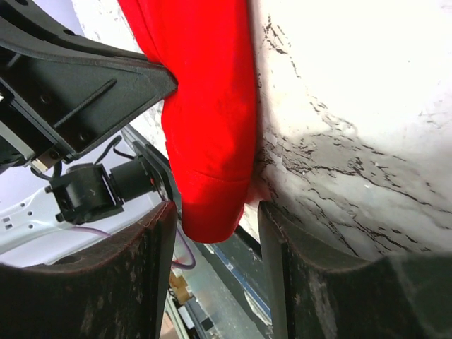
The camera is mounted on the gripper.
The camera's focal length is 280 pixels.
<question>Going 2 inches along the direction the fingers point: short of the garment at (200, 38) still?</question>
<answer>Nope</answer>
<question>Side offset from my fingertips to the garment at (200, 38) in inches?</question>
<answer>0.2 left</answer>
